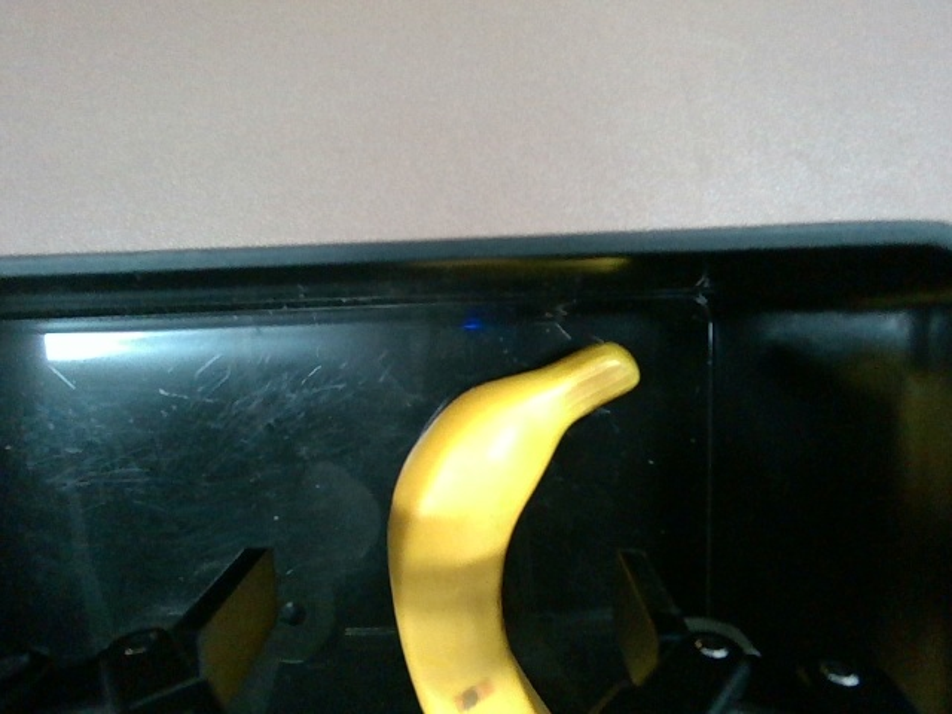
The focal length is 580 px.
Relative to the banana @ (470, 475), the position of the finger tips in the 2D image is lower.
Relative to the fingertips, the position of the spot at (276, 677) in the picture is lower.
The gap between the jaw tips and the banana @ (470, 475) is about 3.1 cm.
